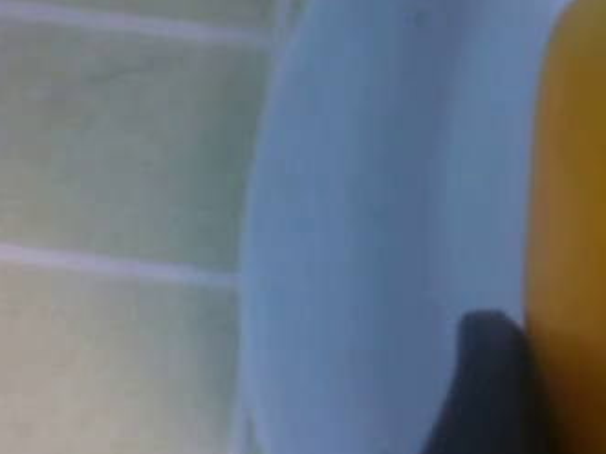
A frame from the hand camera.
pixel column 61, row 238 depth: 18.6 centimeters.
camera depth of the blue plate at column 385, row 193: 17.3 centimeters.
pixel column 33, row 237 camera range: 18.7 centimeters.
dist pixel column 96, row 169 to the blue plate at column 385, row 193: 4.8 centimeters.
